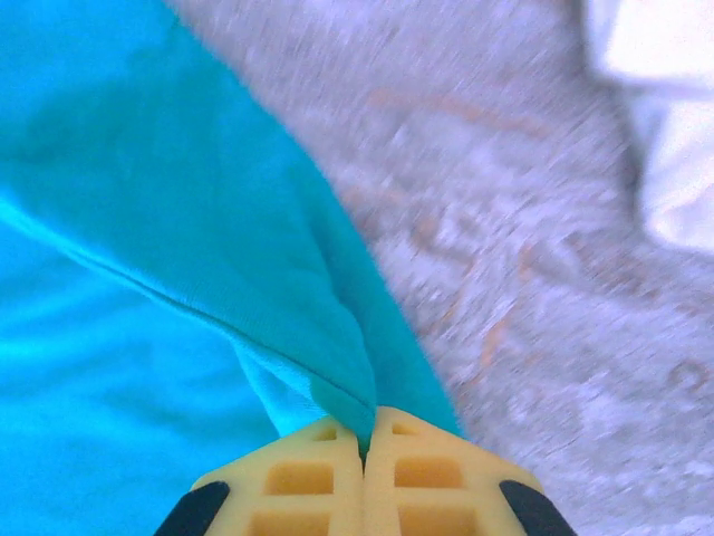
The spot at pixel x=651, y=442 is 0.000 m above the work surface.
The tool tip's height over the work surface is 0.060 m.
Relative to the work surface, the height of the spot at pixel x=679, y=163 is 0.017 m.
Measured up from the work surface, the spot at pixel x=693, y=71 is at 0.018 m.
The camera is 0.151 m above the work surface.
